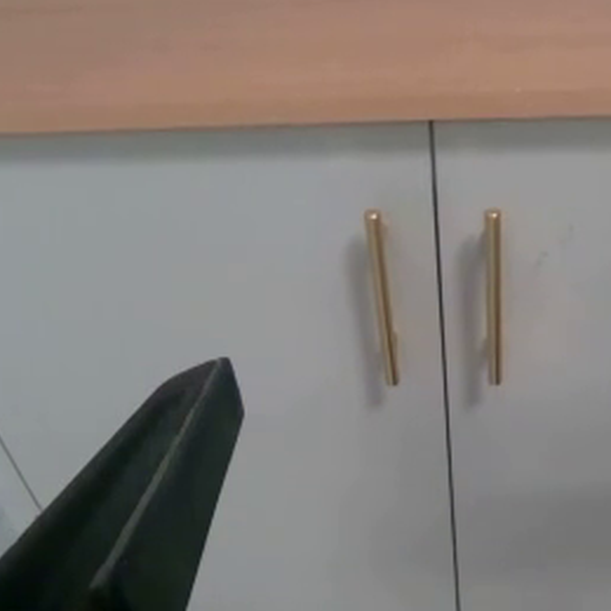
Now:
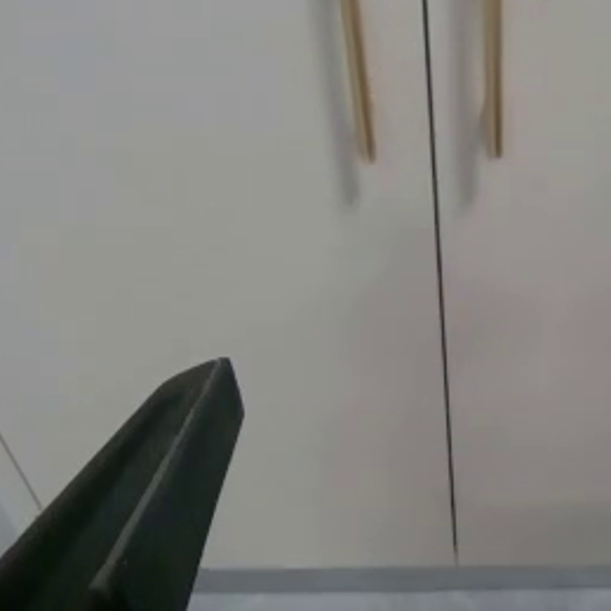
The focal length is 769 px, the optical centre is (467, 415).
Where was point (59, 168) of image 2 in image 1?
[137, 382]
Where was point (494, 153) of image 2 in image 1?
[495, 381]
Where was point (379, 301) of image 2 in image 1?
[398, 470]
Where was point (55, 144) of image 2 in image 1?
[134, 366]
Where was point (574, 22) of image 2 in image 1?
[558, 284]
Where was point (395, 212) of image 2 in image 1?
[412, 409]
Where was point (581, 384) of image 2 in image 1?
[568, 526]
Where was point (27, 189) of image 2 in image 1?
[109, 396]
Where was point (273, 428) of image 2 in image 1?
[306, 560]
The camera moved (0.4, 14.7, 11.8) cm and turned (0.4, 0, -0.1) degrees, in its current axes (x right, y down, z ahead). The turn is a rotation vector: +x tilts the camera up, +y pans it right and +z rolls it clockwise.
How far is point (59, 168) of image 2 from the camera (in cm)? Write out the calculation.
Match in image 1: (137, 382)
Lens distortion: small
Without the rotation = (137, 382) rotated by (-0.4, 0, 0.1) degrees = (137, 387)
Disparity in y = 387 - 168 = 219 px
Pixels from centre = 387 - 415 = -28 px
Depth = (focal length × move down - pixels from centre × move ahead) / disparity = (769 × 14.7 - (-28) × 11.8) / 219 = (11304.3 - (-330.4)) / 219 = 11634.7 / 219 = 53.1 cm
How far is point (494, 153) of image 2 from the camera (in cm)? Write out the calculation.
Match in image 1: (495, 381)
Lens distortion: small
Without the rotation = (495, 381) rotated by (-0.4, 0, 0.1) degrees = (495, 386)
Disparity in y = 386 - 153 = 233 px
Pixels from centre = 386 - 415 = -29 px
Depth = (focal length × move down - pixels from centre × move ahead) / disparity = (769 × 14.7 - (-29) × 11.8) / 233 = (11304.3 - (-342.2)) / 233 = 11646.5 / 233 = 50.0 cm
